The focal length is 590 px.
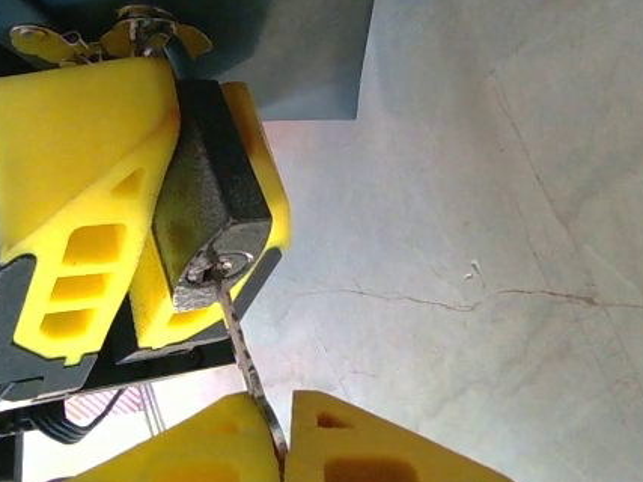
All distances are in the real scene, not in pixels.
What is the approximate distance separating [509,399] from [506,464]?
16 millimetres

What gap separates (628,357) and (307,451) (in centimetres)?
7.2

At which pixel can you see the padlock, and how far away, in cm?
[207, 202], 9.7 cm

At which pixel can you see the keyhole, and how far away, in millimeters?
[216, 271], 108 millimeters

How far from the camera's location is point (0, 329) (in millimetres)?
103

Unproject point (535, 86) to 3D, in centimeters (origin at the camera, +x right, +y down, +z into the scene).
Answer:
(4.7, -3.4, 13.2)

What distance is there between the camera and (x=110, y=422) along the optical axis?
81.5 centimetres

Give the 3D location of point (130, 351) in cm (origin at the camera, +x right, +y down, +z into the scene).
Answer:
(-4.7, 2.7, 14.4)

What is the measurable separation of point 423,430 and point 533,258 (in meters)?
0.069

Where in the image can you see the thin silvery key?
(243,347)

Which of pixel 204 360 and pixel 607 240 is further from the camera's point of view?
pixel 204 360

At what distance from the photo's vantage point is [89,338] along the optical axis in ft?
0.388

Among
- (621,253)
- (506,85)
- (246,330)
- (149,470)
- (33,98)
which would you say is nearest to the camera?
(149,470)

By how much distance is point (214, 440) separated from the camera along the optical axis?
2.98 inches

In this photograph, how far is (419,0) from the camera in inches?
6.70

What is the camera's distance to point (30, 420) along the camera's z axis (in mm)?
197

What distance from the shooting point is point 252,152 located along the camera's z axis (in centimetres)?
10.8

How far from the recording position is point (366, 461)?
0.074 metres

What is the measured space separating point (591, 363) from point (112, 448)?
0.824m

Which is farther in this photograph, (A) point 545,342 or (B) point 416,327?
(B) point 416,327
